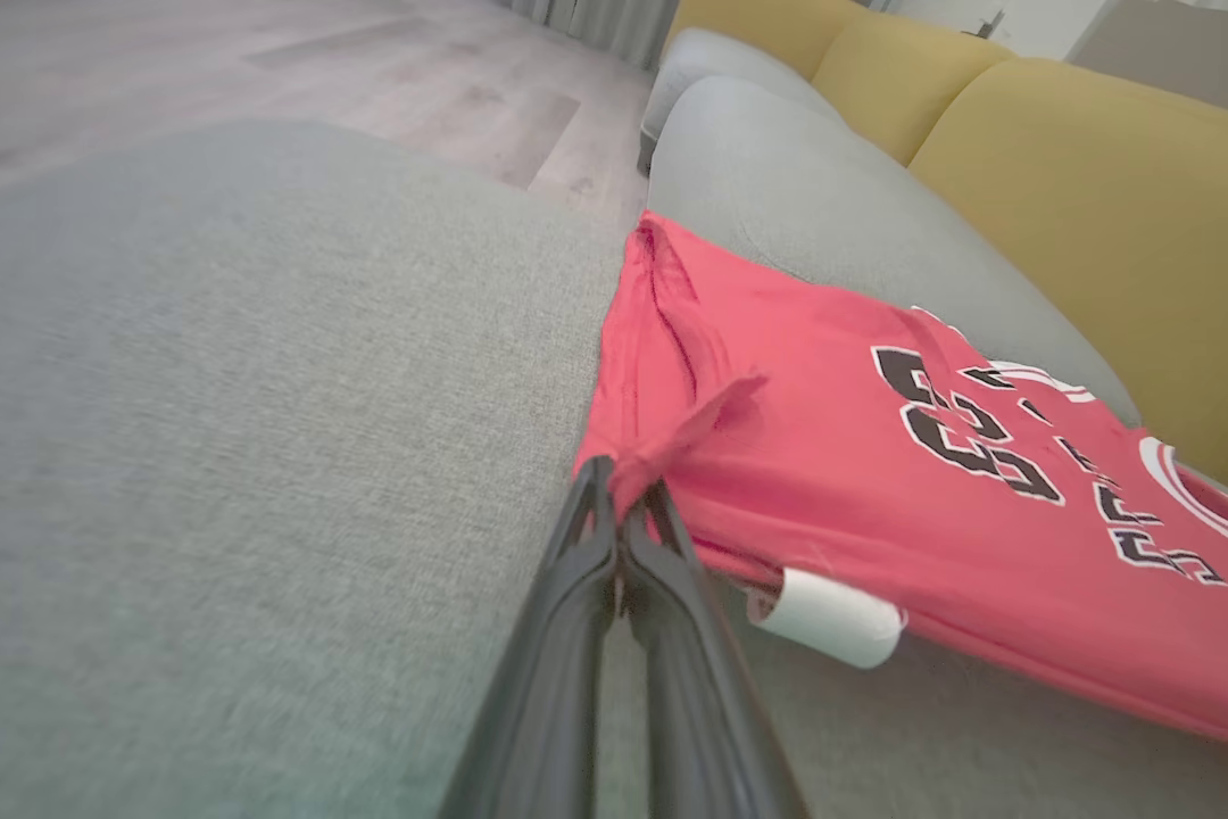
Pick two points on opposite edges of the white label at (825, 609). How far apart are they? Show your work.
True size ~ 1.5 cm
Endpoints: (810, 648), (836, 582)
Size in the image = sqrt((836 - 810)**2 + (648 - 582)**2) = 71 px
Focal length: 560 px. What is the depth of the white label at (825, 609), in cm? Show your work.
Distance from the camera = focal length * true size / size in the image = 560 * 1.5 / 71 = 11.8 cm
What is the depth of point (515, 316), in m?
0.218
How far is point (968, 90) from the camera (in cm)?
127.4
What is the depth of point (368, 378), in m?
0.170
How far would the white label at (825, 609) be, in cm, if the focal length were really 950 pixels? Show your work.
Distance from the camera = focal length * true size / size in the image = 950 * 1.5 / 71 = 20.1 cm
